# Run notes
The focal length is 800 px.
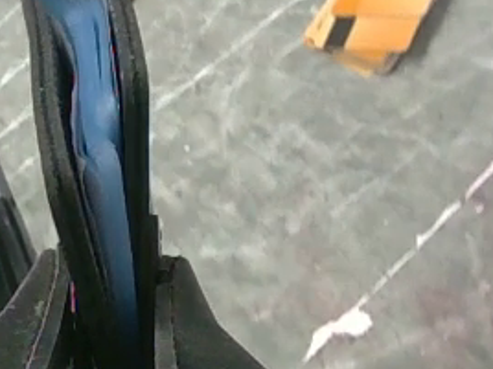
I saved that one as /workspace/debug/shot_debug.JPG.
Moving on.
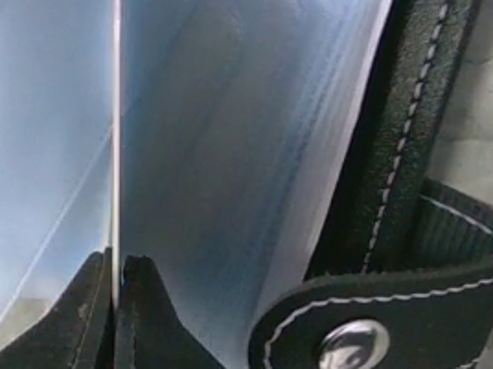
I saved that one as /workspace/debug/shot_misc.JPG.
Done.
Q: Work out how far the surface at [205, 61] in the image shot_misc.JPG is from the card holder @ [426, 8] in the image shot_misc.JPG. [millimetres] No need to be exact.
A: I'd say 40 millimeters.
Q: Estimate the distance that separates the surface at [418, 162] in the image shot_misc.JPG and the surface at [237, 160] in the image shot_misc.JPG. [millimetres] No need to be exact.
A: About 32 millimeters.
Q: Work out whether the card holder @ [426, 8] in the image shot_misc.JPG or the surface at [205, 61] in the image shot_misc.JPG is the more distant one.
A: The surface at [205, 61] in the image shot_misc.JPG.
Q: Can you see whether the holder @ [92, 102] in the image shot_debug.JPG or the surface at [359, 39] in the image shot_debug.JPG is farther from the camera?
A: The surface at [359, 39] in the image shot_debug.JPG is deeper.
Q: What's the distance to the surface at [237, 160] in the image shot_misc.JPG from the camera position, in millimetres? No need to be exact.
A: Roughly 139 millimeters from the viewpoint.
